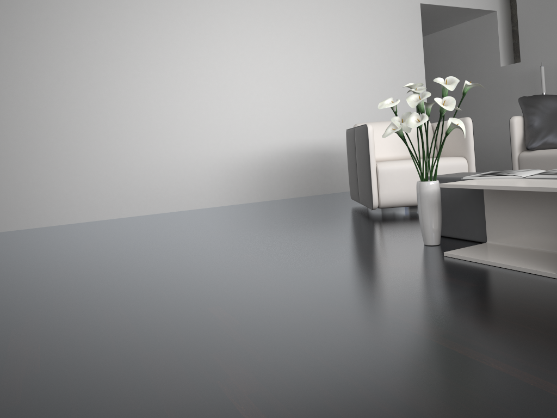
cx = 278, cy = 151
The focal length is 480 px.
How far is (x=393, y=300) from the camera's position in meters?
1.54

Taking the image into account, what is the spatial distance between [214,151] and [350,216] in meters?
1.84

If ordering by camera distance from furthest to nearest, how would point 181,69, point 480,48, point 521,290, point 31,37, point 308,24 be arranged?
point 480,48, point 308,24, point 181,69, point 31,37, point 521,290

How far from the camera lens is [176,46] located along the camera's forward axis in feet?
15.3

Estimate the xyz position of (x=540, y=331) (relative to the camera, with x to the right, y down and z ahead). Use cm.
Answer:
(67, 46, 122)

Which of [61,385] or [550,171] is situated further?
[550,171]

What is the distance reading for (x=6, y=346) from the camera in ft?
4.49

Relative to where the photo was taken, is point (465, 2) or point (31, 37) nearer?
point (31, 37)

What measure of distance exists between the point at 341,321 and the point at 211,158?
3.54 m

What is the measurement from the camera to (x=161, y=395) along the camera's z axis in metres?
1.02

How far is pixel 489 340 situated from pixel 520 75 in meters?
6.09

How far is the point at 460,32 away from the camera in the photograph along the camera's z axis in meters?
7.28

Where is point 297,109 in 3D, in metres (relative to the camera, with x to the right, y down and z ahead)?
(0.21, -0.46, 5.24)

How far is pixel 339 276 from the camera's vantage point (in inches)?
73.8

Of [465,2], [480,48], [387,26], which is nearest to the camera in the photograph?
[387,26]

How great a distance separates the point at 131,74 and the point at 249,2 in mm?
1473

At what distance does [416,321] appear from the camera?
1340mm

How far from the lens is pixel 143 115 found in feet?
14.8

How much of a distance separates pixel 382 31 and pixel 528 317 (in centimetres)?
489

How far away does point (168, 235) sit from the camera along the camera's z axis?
3.16 metres

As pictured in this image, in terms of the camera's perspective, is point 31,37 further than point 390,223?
Yes

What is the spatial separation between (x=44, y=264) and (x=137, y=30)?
264 cm

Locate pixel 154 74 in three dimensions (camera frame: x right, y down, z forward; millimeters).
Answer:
(-1185, -735, 4565)
